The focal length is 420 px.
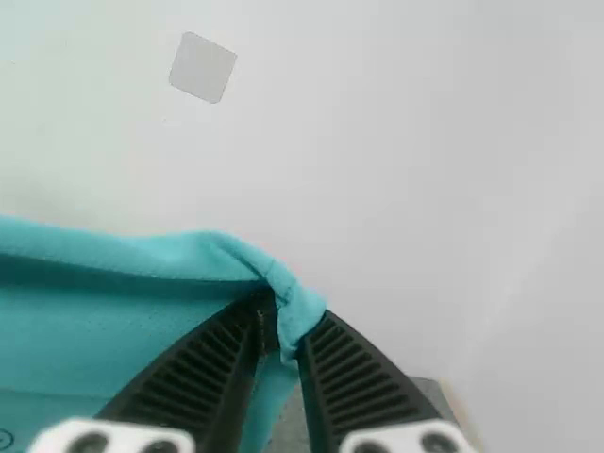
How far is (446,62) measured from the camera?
0.509 m

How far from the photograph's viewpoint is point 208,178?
525mm

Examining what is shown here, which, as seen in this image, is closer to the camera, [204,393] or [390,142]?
[204,393]

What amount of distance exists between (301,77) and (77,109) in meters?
0.248

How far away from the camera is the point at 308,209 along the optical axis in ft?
1.857

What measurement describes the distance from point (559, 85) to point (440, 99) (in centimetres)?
16.0

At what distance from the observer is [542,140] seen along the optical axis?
57.8 cm

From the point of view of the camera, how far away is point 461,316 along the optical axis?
0.709 meters

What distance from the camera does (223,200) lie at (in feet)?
1.776

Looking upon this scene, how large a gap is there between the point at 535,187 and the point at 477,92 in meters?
0.179

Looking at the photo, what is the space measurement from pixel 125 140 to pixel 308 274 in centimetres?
29.5

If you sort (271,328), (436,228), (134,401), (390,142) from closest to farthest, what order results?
(134,401)
(271,328)
(390,142)
(436,228)

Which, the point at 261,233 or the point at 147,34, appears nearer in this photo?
the point at 147,34

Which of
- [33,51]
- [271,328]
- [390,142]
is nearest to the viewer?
[271,328]

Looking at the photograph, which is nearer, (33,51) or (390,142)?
(33,51)

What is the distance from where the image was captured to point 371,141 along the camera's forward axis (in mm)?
537

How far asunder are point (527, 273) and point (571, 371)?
15.2 centimetres

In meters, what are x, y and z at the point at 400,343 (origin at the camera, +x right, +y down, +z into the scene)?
(0.149, 0.195, 0.711)

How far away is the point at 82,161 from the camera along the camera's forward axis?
1.602 ft

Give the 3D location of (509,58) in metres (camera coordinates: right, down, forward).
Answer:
(0.240, -0.204, 0.519)

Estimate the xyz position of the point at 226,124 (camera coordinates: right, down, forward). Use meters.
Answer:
(-0.100, -0.121, 0.499)

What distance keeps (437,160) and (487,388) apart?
0.401m

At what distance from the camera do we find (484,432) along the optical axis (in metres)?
0.703
